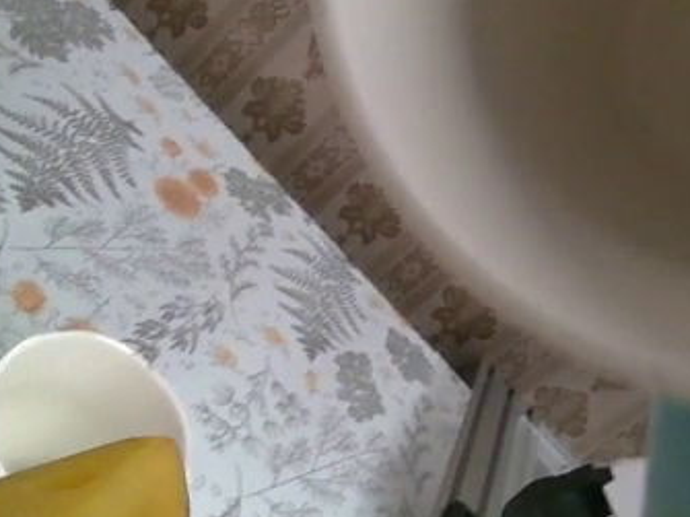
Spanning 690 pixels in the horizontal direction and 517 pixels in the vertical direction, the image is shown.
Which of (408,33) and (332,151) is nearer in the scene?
(408,33)

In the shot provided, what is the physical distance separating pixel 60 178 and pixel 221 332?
0.491 ft

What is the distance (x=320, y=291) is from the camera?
27.46 inches

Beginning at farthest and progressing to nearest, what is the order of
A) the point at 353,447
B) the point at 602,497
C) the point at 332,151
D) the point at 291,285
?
the point at 332,151
the point at 291,285
the point at 353,447
the point at 602,497

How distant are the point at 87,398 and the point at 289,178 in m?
0.494

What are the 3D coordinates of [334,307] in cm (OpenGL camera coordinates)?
(-0.7, -4.1, -69.7)

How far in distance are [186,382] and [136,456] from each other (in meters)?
0.450

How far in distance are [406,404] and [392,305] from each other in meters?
0.172

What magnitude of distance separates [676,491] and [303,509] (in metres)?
0.483

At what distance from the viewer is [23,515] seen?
0.079m

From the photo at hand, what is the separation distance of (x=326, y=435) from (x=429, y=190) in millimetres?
535

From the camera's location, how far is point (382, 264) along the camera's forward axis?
82.3cm

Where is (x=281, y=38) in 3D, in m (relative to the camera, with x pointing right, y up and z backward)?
(-0.061, 0.213, -0.771)

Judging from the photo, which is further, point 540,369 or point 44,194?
point 540,369

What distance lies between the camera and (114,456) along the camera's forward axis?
0.090m

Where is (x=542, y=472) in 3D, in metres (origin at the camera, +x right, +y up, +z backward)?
(0.189, -0.203, -0.769)

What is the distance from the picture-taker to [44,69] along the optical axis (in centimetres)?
61.7

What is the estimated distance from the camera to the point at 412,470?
63.6 centimetres

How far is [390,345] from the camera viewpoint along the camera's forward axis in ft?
2.366

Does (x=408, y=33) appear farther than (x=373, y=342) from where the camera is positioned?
No

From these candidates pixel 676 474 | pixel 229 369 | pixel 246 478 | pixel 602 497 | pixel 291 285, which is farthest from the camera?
pixel 291 285

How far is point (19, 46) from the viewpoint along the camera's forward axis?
615mm

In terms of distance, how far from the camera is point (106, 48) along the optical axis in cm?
69.5
